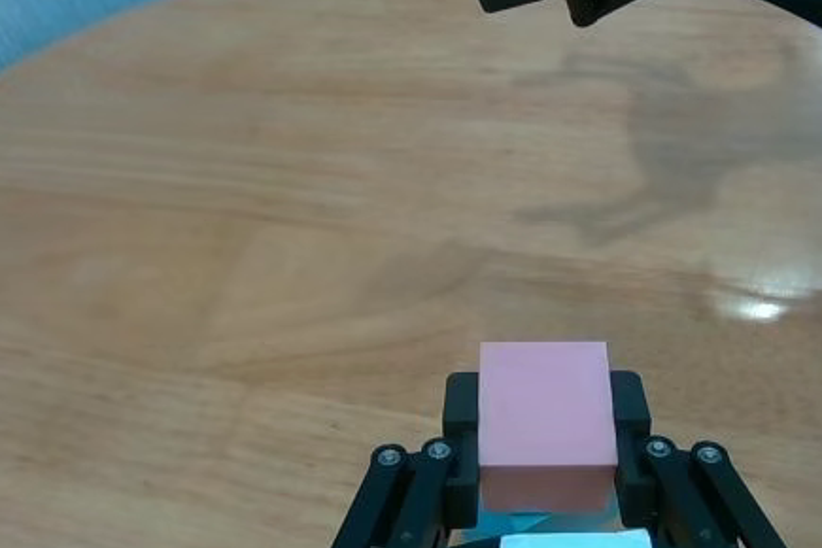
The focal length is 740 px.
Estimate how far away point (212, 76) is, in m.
0.41
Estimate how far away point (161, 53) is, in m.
0.42
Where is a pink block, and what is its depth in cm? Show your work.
Pixel: (547, 426)
Opposite edges: (547, 342), (547, 511)
Apparent size = 511 - 342 = 169 px
Physical size ≈ 3.7 cm
Distance from the camera = focal length · physical size / apparent size = 740 · 3.7 / 169 = 16.2 cm
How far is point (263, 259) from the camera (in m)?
0.32
